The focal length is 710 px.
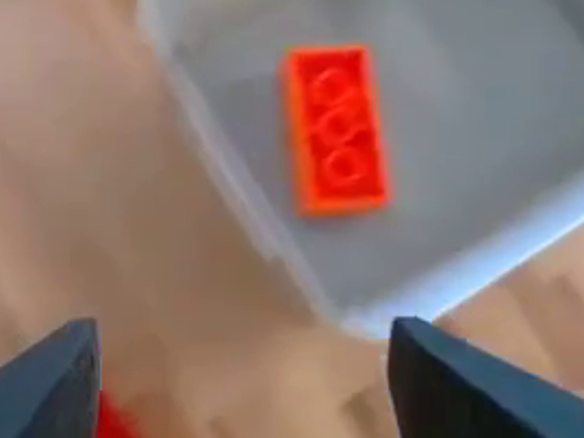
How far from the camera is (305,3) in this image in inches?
12.13

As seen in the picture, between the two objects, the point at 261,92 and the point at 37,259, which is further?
the point at 261,92

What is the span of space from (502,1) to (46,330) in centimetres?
24.2

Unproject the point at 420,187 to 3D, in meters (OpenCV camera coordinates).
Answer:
(0.052, -0.013, 0.307)

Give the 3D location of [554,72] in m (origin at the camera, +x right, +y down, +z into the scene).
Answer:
(0.113, -0.064, 0.329)

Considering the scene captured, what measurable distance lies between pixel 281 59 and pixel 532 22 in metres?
0.115

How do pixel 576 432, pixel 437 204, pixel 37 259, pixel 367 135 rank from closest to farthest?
pixel 576 432, pixel 37 259, pixel 367 135, pixel 437 204

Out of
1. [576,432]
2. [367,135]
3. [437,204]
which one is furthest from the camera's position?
[437,204]

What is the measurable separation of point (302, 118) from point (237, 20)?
0.055 meters

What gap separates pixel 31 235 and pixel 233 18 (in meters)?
0.123

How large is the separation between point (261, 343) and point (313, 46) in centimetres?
12.8

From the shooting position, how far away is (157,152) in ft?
0.928

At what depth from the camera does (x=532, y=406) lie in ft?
0.261

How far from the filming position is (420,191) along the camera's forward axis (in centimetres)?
30.7

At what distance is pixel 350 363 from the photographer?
0.943 ft

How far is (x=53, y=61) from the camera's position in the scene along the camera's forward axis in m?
0.279

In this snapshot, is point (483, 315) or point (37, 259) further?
point (483, 315)

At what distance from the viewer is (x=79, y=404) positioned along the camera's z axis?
8.7cm

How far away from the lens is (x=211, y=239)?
0.282m

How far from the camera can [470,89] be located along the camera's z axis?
319 mm

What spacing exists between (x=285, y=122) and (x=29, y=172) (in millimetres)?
107

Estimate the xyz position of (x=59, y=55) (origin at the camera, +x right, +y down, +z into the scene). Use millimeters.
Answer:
(-96, -68, 280)
